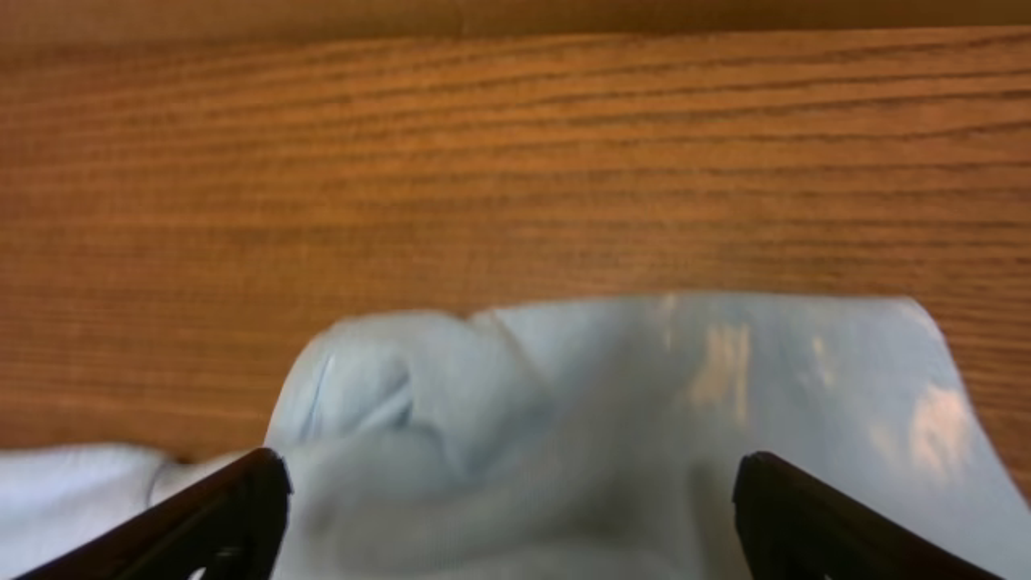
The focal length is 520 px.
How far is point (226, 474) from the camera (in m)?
0.08
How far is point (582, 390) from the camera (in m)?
0.13
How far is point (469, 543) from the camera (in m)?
0.12
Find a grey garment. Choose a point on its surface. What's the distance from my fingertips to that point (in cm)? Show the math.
Where the fingertips would meet: at (509, 479), depth ≈ 9.5 cm
Grey garment: at (513, 442), depth ≈ 12.9 cm
Ahead = object depth − fingertip depth = 12.9 − 9.5 = 3.4 cm
Right of the fingertips ≈ 0.1 cm
Down from the fingertips ≈ 0.3 cm
Straight-line distance = √(ahead² + right² + down²) = √(3.4² + 0.1² + 0.3²) = 3.4 cm
